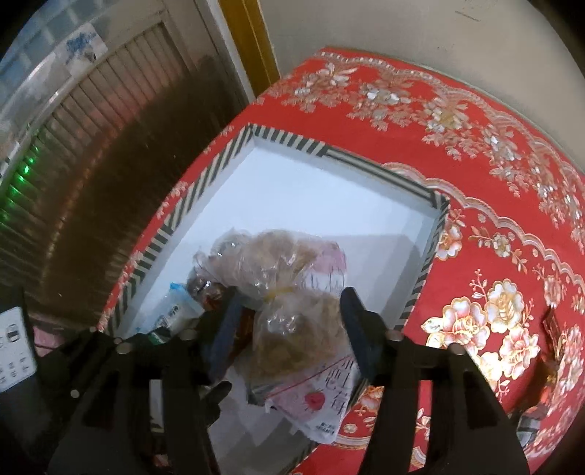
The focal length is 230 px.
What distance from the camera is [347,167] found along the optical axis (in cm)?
20.2

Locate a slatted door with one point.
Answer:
[91,121]

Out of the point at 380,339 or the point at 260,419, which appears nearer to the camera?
the point at 380,339

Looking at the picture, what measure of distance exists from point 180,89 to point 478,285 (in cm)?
58.8

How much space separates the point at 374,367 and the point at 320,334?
0.068 meters

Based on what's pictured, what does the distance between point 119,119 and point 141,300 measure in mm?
339

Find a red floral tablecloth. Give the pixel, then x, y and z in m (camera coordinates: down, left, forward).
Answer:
(475, 183), at (-0.065, -0.217, 0.191)

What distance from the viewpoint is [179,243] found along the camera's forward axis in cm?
22.7

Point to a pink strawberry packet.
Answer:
(322, 402)

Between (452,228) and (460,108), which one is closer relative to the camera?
(452,228)

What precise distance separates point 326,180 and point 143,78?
1.332 ft

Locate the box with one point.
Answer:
(205, 183)

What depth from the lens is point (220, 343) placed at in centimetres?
7.9

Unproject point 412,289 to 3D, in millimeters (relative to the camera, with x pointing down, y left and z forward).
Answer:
(38, -93, 150)

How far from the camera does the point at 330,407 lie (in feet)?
0.373

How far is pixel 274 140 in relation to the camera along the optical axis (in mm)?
231

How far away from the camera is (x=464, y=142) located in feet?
0.700

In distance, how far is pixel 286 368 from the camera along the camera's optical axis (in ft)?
0.424

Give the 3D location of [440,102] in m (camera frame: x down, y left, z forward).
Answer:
(-0.217, -0.238, 0.247)

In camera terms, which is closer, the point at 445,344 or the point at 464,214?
the point at 445,344

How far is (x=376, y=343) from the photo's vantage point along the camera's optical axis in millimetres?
74
